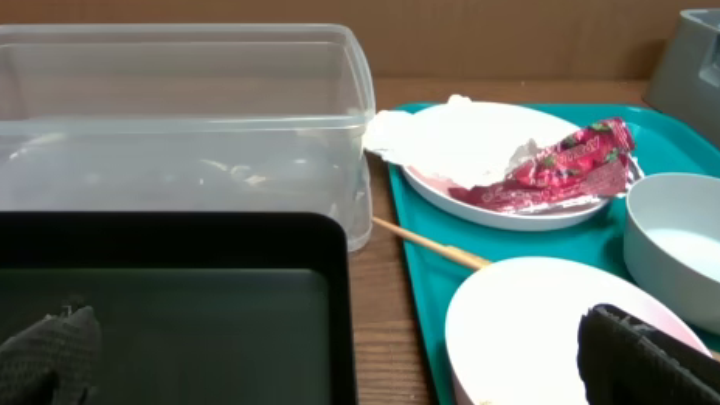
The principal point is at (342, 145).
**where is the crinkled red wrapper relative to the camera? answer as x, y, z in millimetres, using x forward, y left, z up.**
(369, -175, -16)

